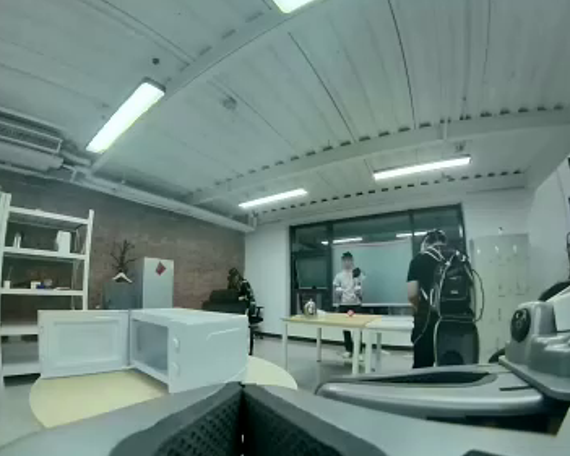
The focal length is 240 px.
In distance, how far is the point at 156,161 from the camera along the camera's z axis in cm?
324.3

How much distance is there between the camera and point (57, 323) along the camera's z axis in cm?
60.8

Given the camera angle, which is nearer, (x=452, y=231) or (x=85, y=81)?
(x=85, y=81)

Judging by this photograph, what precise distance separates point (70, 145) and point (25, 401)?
9.895 feet

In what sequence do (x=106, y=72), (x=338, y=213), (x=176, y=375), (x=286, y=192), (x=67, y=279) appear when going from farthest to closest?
(x=338, y=213) > (x=286, y=192) > (x=67, y=279) > (x=106, y=72) > (x=176, y=375)

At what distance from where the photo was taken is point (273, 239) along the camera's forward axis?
5.698 meters

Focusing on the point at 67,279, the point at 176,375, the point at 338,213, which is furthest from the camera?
the point at 338,213

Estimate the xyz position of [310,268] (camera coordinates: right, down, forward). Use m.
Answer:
(0.578, 0.875, 5.361)

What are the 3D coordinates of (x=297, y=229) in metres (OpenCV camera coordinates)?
(0.298, 0.033, 5.680)

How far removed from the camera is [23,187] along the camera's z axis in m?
2.105

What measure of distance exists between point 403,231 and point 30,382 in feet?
20.173

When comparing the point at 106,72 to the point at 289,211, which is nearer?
the point at 106,72

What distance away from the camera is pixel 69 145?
2378 mm

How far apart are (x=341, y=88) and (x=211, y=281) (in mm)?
4064

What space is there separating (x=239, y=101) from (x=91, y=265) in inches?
113.72

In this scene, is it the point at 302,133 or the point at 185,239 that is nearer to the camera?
the point at 302,133

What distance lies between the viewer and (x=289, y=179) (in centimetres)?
418.5

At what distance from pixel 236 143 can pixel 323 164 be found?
1162 mm

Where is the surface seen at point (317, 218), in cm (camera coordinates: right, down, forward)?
(70.4, -21.6, 542.7)

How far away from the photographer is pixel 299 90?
2.258 m

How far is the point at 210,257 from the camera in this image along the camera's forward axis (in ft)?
16.106

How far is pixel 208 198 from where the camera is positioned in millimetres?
4240

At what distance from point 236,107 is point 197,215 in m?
2.565
